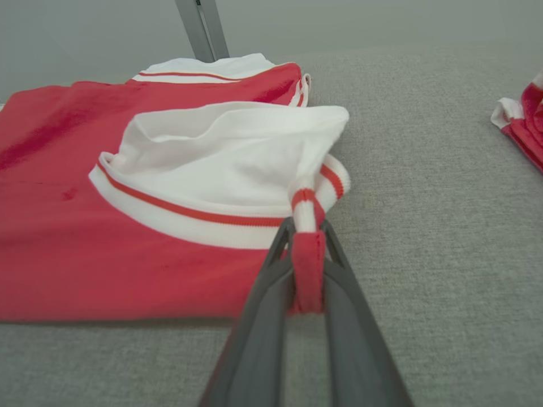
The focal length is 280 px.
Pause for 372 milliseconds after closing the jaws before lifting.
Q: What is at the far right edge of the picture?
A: Part of a red and white cloth
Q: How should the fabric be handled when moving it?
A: Grip it firmly and move slowly
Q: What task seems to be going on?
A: Folding or arranging clothing
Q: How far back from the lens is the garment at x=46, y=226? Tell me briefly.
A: I'd estimate 15.2 centimeters.
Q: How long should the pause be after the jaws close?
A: The pause should be 372 milliseconds.
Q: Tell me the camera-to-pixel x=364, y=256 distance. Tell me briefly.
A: The camera is 12.9 centimeters from pixel x=364, y=256.
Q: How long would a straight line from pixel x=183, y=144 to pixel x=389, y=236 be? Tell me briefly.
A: roughly 12.2 centimeters
